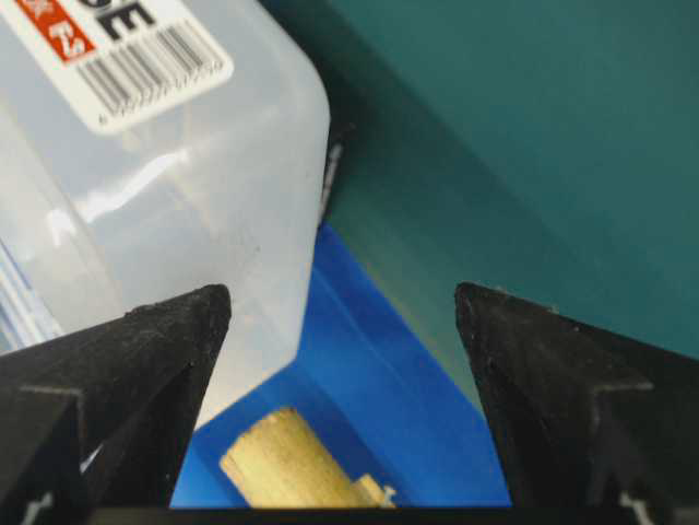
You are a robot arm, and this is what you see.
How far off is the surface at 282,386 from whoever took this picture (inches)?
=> around 14.9in
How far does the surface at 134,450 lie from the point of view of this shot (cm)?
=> around 12.2cm
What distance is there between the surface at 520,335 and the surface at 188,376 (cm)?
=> around 6.2cm
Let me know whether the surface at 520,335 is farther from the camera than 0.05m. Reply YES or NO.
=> YES
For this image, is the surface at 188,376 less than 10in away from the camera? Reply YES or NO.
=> YES
